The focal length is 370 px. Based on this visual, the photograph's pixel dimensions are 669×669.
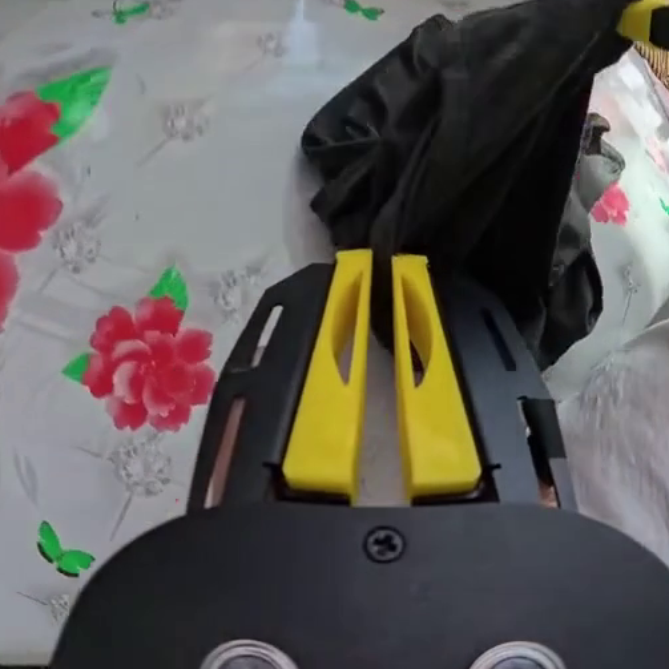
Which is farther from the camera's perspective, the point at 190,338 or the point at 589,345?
the point at 589,345

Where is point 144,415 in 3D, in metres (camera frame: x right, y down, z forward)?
(-0.121, 0.055, 0.226)

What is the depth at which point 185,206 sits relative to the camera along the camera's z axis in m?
0.252

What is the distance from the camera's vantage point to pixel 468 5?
15.59 inches

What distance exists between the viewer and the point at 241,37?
0.920 feet

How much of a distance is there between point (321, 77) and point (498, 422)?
0.347 metres

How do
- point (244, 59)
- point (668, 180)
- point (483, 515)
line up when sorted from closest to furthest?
point (483, 515), point (244, 59), point (668, 180)

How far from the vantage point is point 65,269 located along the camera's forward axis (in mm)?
224

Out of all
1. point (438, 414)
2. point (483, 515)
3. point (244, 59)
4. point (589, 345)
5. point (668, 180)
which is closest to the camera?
point (483, 515)

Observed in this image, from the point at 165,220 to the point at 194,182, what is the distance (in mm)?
36

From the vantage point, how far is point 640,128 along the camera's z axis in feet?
1.576

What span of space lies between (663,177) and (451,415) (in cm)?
73.5

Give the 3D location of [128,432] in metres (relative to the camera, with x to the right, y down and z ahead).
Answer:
(-0.131, 0.066, 0.221)

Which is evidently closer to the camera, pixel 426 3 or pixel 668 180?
pixel 426 3

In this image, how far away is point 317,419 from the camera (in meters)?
0.077

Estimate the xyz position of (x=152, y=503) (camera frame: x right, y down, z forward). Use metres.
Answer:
(-0.115, 0.109, 0.216)

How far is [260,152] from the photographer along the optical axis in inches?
10.73

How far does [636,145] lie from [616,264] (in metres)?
0.310

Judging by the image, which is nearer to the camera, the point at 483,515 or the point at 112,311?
the point at 483,515

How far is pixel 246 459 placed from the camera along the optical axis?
0.071 meters

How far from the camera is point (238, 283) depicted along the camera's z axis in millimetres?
257

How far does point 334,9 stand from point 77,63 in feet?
0.926

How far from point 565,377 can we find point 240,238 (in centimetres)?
32.0
